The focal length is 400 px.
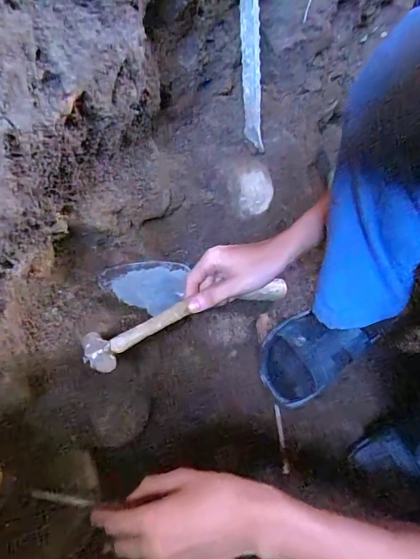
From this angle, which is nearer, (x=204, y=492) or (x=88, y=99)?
(x=204, y=492)

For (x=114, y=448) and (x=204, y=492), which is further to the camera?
(x=114, y=448)

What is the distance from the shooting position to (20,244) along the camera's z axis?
45.4cm

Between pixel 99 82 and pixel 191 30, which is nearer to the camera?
pixel 99 82

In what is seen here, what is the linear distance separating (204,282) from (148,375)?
0.16 meters

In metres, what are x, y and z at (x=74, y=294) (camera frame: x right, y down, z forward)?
(-0.191, 0.021, 0.558)

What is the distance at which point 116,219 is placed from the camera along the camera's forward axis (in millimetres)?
536

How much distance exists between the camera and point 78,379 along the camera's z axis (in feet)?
1.68

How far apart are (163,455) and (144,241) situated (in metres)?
0.30

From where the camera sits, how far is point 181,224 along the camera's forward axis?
2.052 ft

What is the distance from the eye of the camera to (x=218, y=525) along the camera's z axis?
0.33 meters

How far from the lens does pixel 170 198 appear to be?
1.945ft

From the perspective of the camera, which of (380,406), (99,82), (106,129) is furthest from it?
(380,406)

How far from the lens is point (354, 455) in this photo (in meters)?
0.52

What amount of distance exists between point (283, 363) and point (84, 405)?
0.27 m

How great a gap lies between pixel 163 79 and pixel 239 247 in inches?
10.66

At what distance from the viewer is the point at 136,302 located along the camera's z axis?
0.57m

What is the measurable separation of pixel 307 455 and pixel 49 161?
19.06 inches

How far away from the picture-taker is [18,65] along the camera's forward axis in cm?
32.7

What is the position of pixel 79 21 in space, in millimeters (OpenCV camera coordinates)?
(-120, -237, 364)

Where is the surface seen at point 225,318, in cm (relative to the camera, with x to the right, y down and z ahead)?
(2.3, 6.0, 60.5)

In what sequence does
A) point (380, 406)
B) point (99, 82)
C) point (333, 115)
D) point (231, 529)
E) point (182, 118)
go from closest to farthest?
point (231, 529) → point (99, 82) → point (380, 406) → point (182, 118) → point (333, 115)

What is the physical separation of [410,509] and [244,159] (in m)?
0.53
